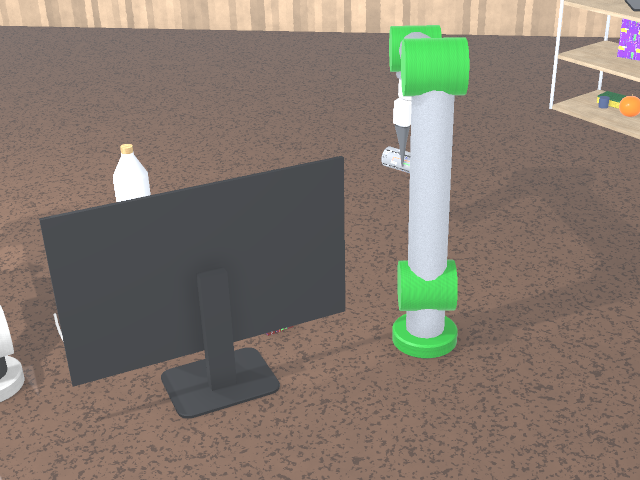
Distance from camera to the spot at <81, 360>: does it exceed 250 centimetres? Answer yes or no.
No
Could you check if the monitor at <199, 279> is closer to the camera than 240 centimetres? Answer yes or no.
Yes
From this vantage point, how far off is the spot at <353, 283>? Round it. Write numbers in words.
Two hundred twenty centimetres
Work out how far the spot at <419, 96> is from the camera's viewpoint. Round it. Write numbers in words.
One hundred sixty-nine centimetres
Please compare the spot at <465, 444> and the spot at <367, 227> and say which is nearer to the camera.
The spot at <465, 444>
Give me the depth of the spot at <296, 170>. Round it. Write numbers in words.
One hundred seventy-one centimetres
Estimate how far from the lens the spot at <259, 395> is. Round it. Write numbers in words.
One hundred eighty-one centimetres
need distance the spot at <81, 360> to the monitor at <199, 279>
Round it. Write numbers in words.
Twenty-seven centimetres
